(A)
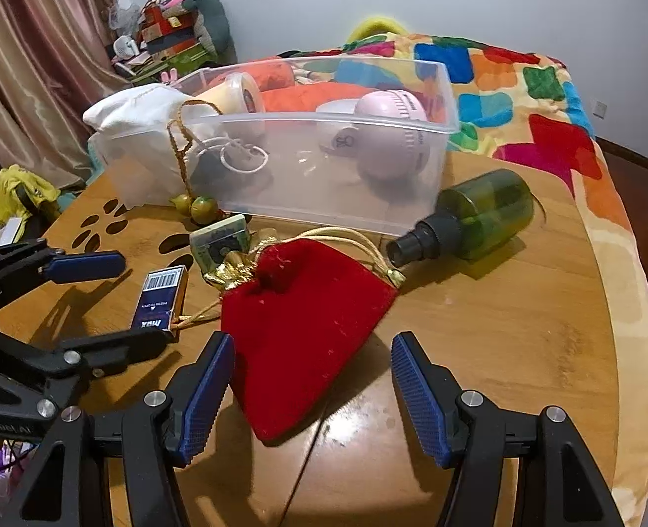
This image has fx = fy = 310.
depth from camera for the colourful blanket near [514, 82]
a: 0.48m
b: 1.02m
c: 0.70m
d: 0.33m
a
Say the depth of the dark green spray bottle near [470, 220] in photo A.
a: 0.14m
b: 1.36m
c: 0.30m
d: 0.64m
a
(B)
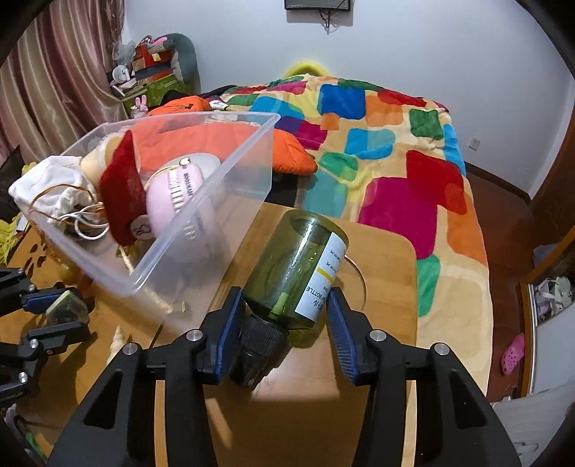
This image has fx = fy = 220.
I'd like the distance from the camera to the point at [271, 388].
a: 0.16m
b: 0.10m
b
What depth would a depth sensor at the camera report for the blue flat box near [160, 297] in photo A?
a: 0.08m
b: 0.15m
b
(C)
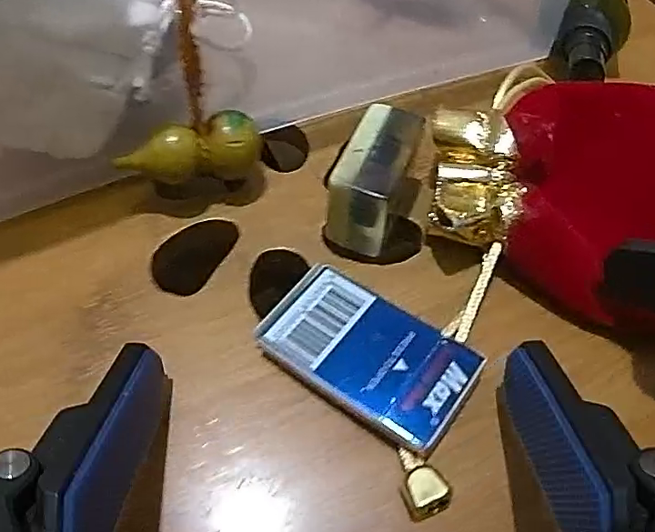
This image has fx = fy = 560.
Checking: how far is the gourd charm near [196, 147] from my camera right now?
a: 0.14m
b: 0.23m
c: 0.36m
a
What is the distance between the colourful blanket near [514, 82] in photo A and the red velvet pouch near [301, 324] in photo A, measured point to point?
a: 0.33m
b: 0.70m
b
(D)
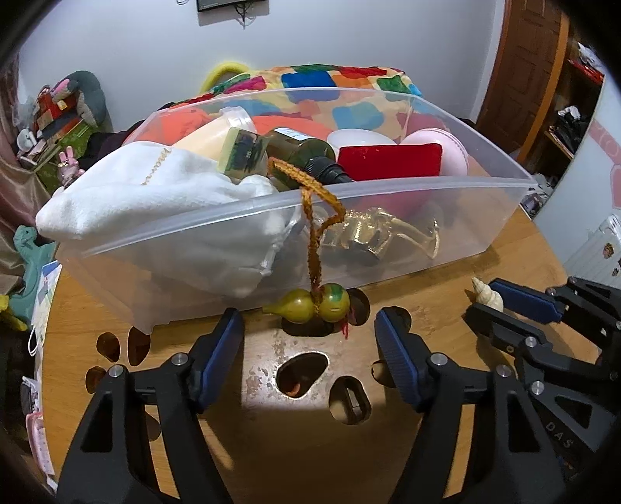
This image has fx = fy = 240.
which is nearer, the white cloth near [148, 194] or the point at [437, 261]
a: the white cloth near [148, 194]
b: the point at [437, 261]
a
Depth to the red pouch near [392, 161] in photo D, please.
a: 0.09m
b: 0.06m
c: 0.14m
c
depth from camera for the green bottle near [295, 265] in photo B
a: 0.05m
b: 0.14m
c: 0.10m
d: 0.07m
c
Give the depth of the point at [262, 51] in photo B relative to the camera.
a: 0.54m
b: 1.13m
b
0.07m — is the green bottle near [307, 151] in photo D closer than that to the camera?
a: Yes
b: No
b
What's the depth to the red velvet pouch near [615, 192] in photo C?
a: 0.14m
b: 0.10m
a
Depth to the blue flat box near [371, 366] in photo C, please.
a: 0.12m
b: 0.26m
a
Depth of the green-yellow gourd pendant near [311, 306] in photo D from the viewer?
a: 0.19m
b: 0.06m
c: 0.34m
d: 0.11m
d
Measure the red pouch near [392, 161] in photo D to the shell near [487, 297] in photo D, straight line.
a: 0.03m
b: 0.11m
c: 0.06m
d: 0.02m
b
